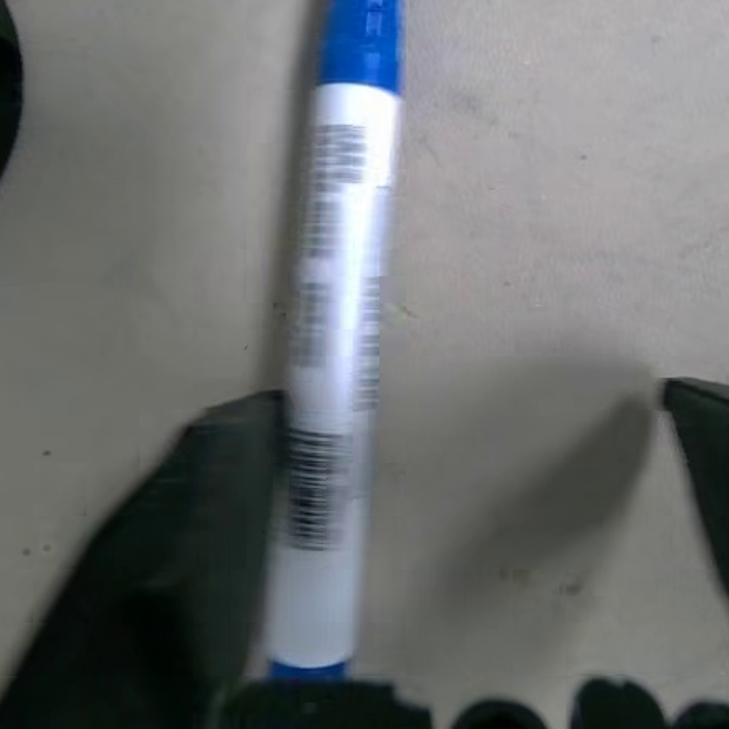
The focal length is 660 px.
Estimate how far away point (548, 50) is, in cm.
11.0
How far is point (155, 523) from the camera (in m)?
0.07
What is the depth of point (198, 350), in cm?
11.5
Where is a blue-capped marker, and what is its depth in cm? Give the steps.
Pixel: (333, 362)
Edges: (297, 300), (380, 307)
Apparent size = sqrt((380 - 297)^2 + (307 - 300)^2) = 83 px
Real size: about 1.3 cm
Distance = focal length * real size / apparent size = 660 * 1.3 / 83 = 10.3 cm
